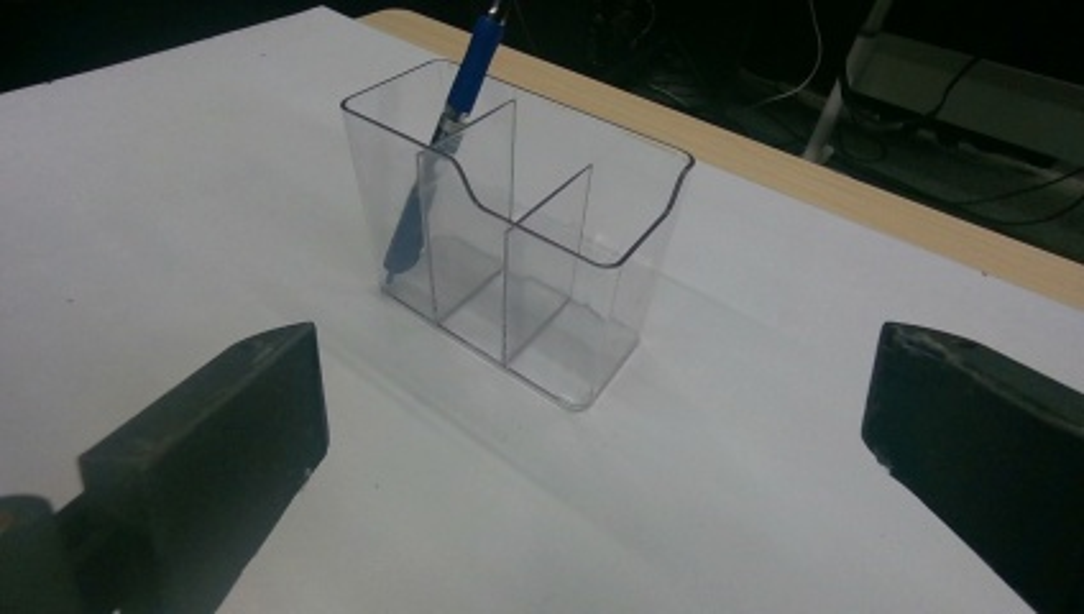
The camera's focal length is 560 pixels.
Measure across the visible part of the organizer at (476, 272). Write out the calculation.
Real size ≈ 11.2 cm
Edge pixels: (448, 331), (538, 97)
Size in pixels = √((538 - 448)² + (331 - 97)²) = 251 px
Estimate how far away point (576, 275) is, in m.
0.188
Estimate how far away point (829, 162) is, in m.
1.662
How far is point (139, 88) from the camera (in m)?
0.419
